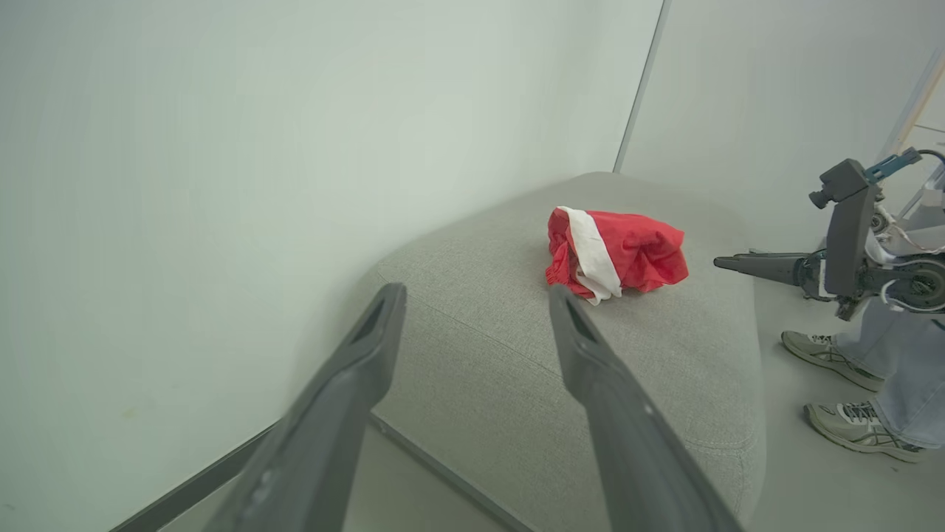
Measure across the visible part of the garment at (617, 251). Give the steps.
Real size ≈ 10.2 cm
Edges: (612, 296), (622, 213)
Apparent size = √((622 - 612)² + (296 - 213)²) = 84 px
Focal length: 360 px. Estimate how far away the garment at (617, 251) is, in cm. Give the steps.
Depth = focal length × real size / apparent size = 360 × 10.2 / 84 = 43.7 cm
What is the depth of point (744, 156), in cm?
130.6
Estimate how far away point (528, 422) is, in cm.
39.9
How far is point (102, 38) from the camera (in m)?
0.255
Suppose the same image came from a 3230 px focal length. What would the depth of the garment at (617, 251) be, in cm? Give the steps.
Depth = focal length × real size / apparent size = 3230 × 10.2 / 84 = 392.2 cm
